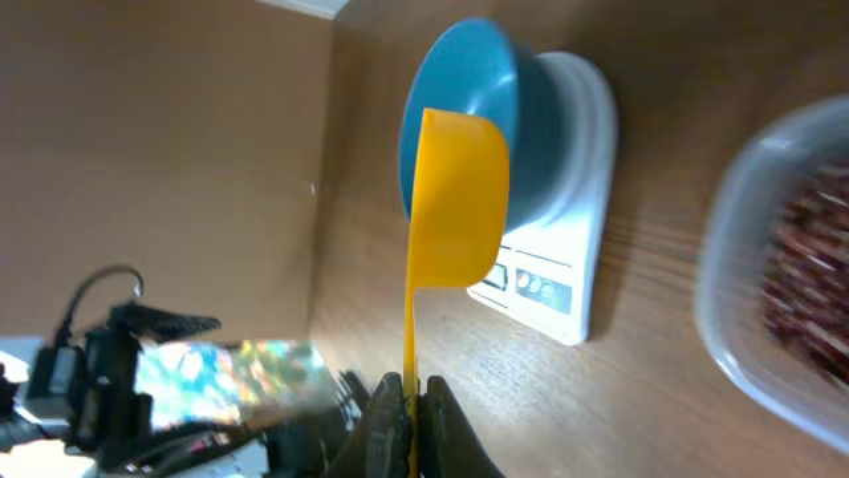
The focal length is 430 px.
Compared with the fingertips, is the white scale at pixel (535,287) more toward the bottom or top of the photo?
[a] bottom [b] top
b
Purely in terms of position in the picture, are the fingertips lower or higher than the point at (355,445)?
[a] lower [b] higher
b
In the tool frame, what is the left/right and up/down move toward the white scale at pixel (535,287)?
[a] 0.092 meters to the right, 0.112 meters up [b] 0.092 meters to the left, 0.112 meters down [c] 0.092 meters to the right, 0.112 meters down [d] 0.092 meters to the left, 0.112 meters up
c
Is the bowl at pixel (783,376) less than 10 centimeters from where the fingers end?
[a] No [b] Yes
a
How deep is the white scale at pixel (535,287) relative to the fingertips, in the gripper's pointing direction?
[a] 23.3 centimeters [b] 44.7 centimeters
a
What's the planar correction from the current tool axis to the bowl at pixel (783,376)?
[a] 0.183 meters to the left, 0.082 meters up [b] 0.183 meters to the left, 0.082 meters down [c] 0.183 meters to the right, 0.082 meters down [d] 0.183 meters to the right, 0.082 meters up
c
